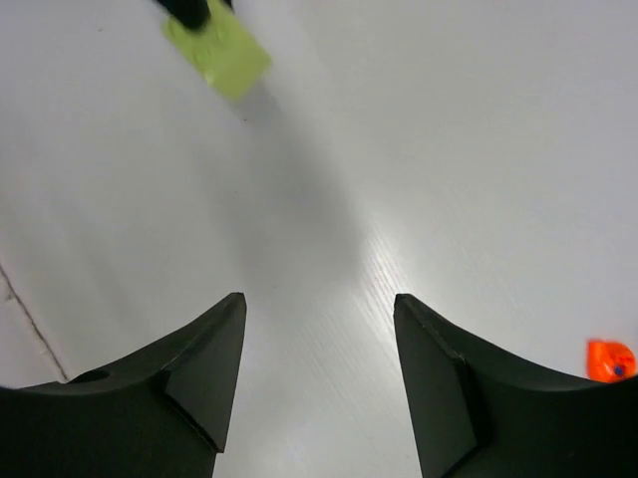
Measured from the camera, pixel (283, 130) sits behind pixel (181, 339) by twenty-eight centimetres.
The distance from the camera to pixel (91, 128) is thirty-eight centimetres.
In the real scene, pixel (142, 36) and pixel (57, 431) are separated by forty-two centimetres, point to point.
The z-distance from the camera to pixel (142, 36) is thirty-seven centimetres.
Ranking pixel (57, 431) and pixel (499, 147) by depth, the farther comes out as pixel (499, 147).
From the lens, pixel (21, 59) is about thirty-eight centimetres away.
